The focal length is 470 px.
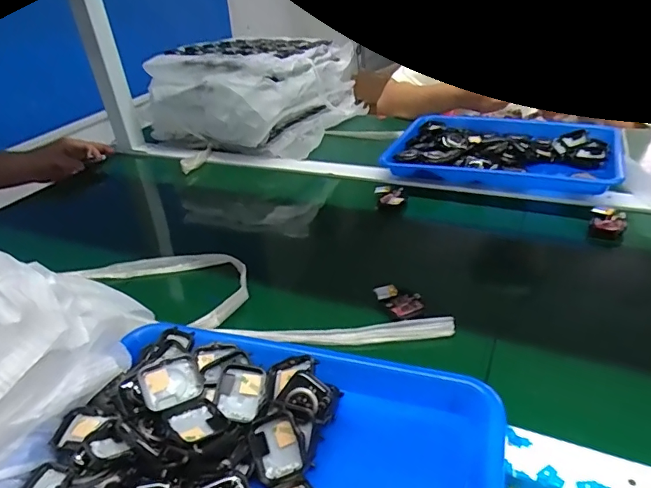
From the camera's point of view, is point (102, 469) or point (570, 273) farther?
point (570, 273)

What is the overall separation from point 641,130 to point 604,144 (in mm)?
231

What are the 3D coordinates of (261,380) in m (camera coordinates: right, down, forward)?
(-0.050, 0.107, 0.372)

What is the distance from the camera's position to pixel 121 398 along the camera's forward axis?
0.369 meters

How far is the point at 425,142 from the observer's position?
0.763 meters

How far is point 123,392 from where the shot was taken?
370mm

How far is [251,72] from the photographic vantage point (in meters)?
0.789

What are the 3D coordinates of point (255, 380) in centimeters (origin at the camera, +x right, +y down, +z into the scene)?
(-5.6, 10.8, 37.5)

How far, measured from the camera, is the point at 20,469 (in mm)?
342

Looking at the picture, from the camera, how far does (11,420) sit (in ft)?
1.133

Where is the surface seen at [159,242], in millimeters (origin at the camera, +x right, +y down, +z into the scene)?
(-357, -3, 1021)

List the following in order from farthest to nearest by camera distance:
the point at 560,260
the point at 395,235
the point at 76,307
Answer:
the point at 395,235, the point at 560,260, the point at 76,307

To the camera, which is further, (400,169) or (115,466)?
(400,169)

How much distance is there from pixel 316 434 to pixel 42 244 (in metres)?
0.837

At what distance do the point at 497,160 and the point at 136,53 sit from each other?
2.711 feet

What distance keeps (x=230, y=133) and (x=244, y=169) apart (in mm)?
70

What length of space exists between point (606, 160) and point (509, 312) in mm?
500

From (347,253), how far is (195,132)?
173.6 cm

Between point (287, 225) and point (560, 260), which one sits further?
point (560, 260)

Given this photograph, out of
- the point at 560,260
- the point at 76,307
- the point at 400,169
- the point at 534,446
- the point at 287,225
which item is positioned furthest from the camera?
the point at 560,260

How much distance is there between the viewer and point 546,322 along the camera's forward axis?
1.077 metres

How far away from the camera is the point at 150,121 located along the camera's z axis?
3.008ft

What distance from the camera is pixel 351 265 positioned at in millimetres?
2562
